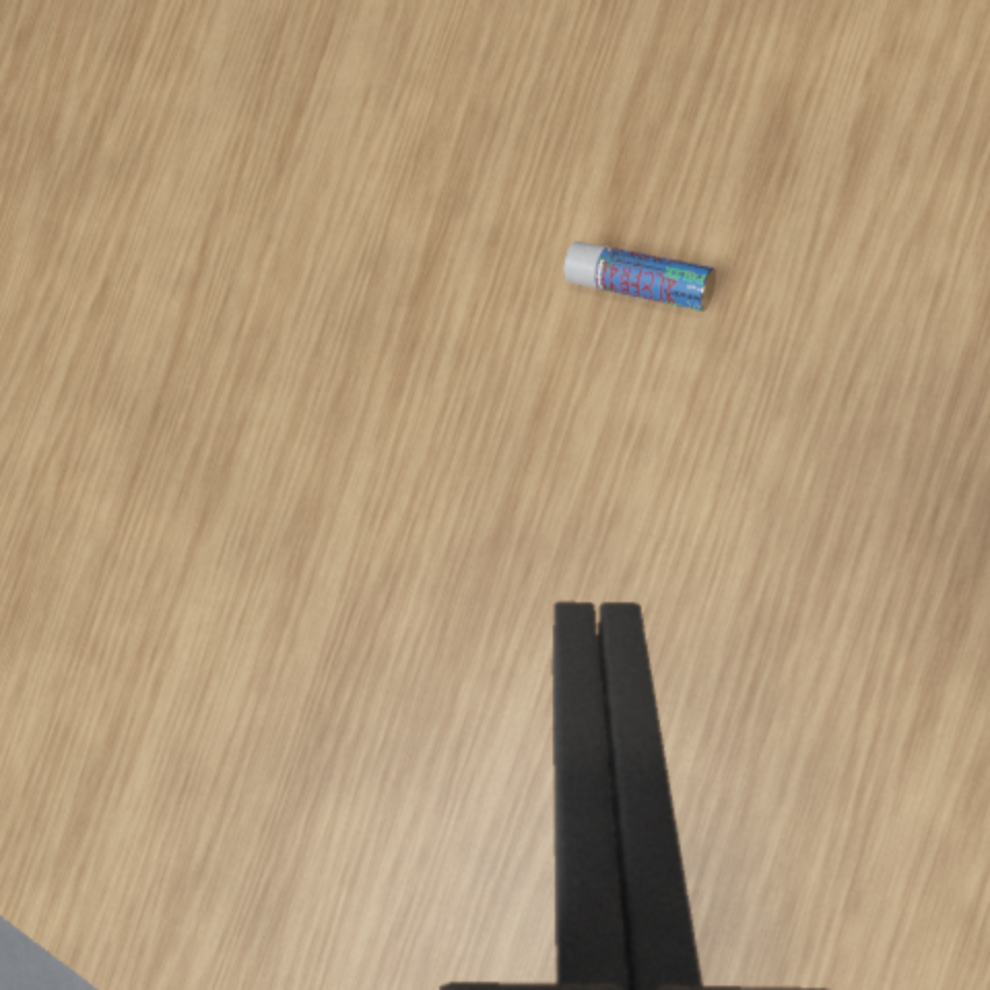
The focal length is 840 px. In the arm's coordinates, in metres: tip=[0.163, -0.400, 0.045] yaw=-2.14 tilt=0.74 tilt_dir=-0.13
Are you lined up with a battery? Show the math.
Battery: at (640, 275)
Spot straight below the gripper: (724, 628)
Offset right in the image ≈ -0.024 m
Offset up in the image ≈ 0.115 m
Image right, in the arm's axes = (cos(yaw), sin(yaw)) = (cos(-2.14), sin(-2.14)) = (-0.539, -0.842)
Image up, in the arm's axes = (-sin(yaw), cos(yaw)) = (0.842, -0.539)
Move = offset right × image right + offset up × image up = -0.024 × (-0.539, -0.842) + 0.115 × (0.842, -0.539) = (0.110, -0.042) m
New position = tip + move = (0.163, -0.400) + (0.110, -0.042) = (0.273, -0.442) m
Distance to move = √(0.110² + (-0.042)²) = 0.118 m
Lined up (within 0.02 m)? 0.118 ≥ 0.02, so no
